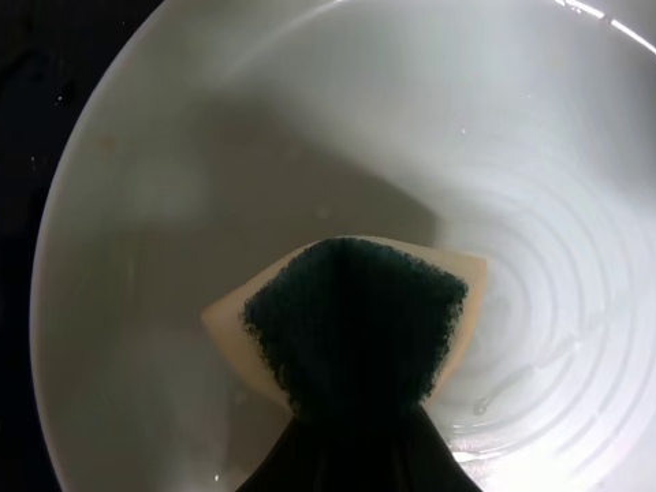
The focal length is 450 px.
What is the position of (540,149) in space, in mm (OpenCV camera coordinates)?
(54, -25, 110)

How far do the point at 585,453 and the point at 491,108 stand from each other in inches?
3.59

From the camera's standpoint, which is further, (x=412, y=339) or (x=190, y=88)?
(x=190, y=88)

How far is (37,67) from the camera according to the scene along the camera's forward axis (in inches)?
4.64

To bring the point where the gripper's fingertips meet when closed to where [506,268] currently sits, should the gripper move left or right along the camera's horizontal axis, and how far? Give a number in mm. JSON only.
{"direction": "right", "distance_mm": 40}

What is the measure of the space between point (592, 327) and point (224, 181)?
0.100 m

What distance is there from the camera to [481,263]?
0.366ft

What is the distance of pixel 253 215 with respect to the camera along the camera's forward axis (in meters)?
0.109

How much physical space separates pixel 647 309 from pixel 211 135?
0.120 metres

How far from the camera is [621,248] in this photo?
11.1 centimetres

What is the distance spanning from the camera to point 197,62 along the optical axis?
0.342ft

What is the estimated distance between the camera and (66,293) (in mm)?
95

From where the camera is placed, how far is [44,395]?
9.3 cm

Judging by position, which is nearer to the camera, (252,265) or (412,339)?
(412,339)

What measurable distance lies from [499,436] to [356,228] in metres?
0.064

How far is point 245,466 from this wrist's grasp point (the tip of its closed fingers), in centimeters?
3.1

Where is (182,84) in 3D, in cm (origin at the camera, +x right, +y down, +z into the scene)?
(-3.3, -3.7, 10.4)

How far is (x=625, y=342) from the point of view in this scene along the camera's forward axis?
0.110 meters

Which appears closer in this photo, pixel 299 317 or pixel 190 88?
pixel 299 317

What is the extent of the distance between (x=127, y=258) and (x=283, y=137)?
0.045m

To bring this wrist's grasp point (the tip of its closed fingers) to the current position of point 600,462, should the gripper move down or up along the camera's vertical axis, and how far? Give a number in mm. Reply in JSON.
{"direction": "down", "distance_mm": 22}

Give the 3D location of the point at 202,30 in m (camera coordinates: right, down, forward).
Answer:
(-0.029, -0.049, 0.104)

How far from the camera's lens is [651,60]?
0.106m

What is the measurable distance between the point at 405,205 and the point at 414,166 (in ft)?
0.033

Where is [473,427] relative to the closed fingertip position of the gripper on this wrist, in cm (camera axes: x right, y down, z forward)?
(3.1, 1.2, 1.4)
